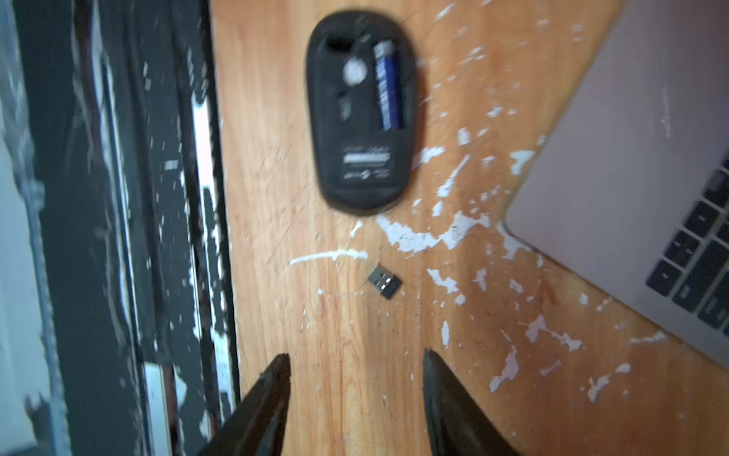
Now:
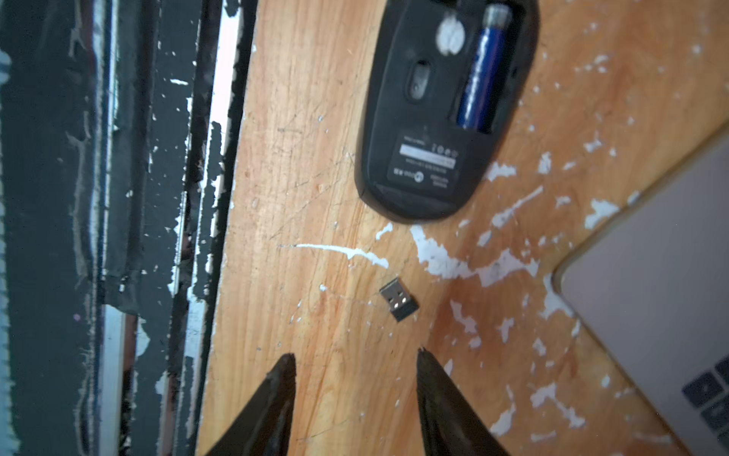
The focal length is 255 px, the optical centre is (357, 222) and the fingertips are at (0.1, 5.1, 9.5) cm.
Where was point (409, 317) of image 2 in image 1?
[398, 294]
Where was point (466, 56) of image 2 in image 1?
[371, 80]
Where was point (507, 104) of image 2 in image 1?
[410, 104]
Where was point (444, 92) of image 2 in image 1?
[361, 109]
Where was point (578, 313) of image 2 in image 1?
[536, 248]
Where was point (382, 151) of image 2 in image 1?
[332, 165]
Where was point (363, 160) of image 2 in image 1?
[320, 175]
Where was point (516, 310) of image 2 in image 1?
[484, 260]
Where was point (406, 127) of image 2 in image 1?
[344, 142]
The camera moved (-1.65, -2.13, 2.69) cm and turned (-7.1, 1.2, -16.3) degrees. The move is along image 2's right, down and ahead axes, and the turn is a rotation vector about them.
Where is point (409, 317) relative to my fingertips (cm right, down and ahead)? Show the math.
Match in image 1: (398, 294)
Lens distortion: small
With the camera's turn undone = (398, 294) rotated by (7.1, -1.2, 16.3) degrees = (375, 269)
Shift in y = 269 - 317 = -48 px
Pixels from centre = 269 - 222 = 47 px
Depth = (focal length * move down - pixels from centre * move ahead) / shift = (255 * (-2.13) - 47 * 2.69) / (-48) = (-543.15 - 126.43) / (-48) = -669.58 / (-48) = 13.9 cm
Right of the camera ≈ 2.9 cm
Down from the camera ≈ 4.8 cm
Offset = (right, down, depth) - fingertips = (2.9, 4.8, 13.9) - (0.1, 5.1, 9.5) = (2.8, -0.3, 4.4) cm
Between the fingers? no
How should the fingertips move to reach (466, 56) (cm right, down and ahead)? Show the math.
Match in image 1: (371, 80)
Lens distortion: small, but non-square pixels can throw off triangulation
Depth by eye ≈ 9.2 cm
Right of the camera ≈ 4.0 cm
Down from the camera ≈ -5.6 cm
Offset = (right, down, depth) - fingertips = (4.0, -5.6, 9.2) - (0.1, 5.1, 9.5) = (3.9, -10.7, -0.3) cm
Between the fingers? no
